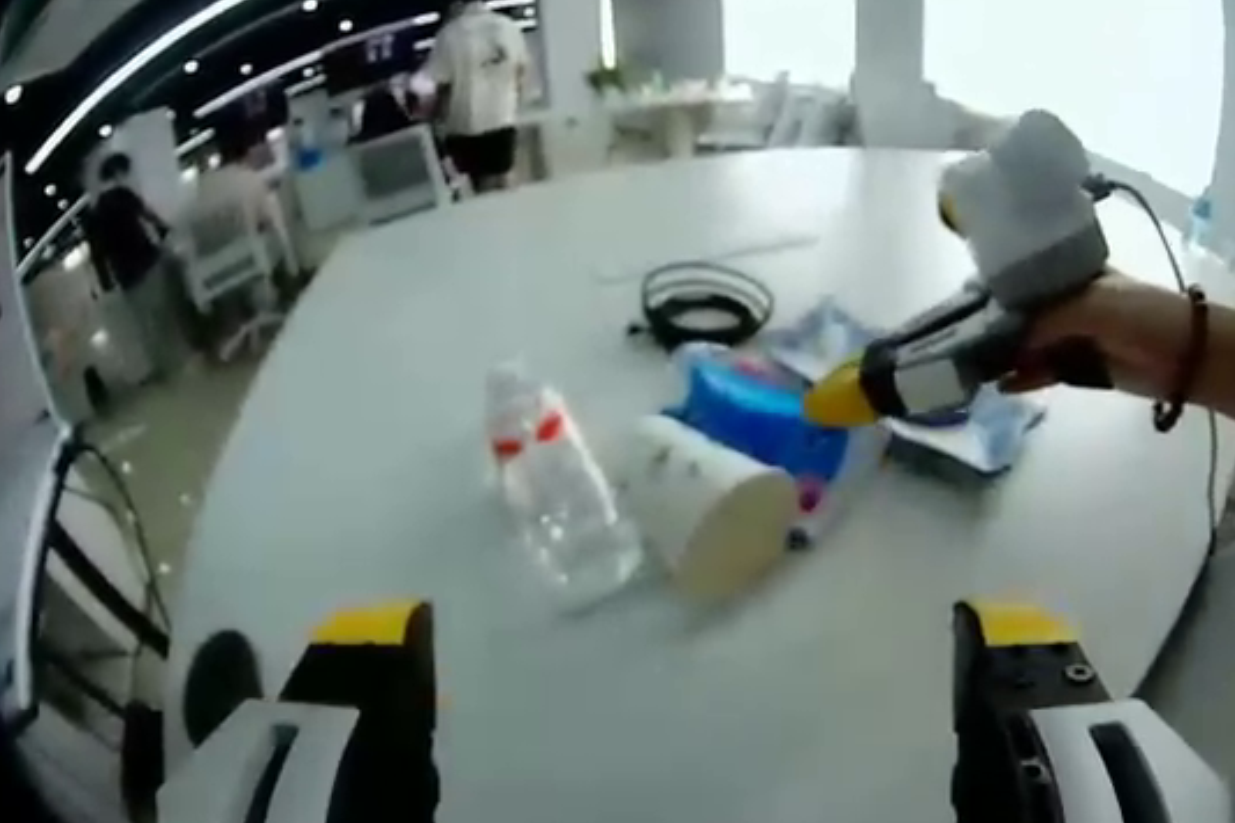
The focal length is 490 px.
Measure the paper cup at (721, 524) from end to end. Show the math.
Physical span ~ 9.1 cm
Opposite edges: (618, 477), (782, 553)
Apparent span = sqrt((782 - 618)**2 + (553 - 477)**2) = 181 px
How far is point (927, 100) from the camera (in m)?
1.356
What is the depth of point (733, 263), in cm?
54.5
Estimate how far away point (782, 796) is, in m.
0.147
